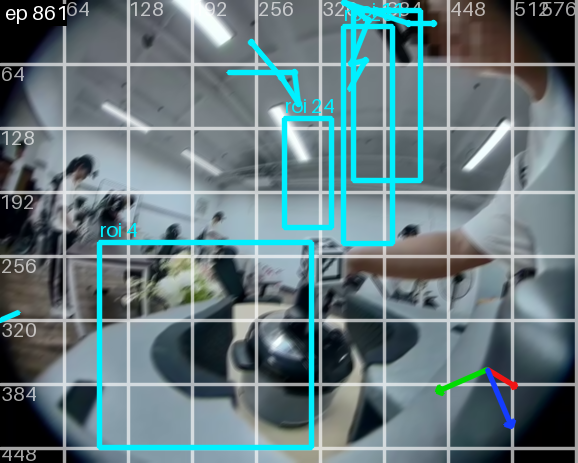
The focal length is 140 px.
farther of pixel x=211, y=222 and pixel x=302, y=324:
pixel x=211, y=222
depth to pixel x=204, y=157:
3.75 meters
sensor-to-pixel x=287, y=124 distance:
1.73 meters
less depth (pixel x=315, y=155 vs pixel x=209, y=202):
pixel x=315, y=155
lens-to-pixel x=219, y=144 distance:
3.22 meters
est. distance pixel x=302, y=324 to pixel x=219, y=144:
4.46 meters
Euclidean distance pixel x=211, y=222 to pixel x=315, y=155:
3.34 meters
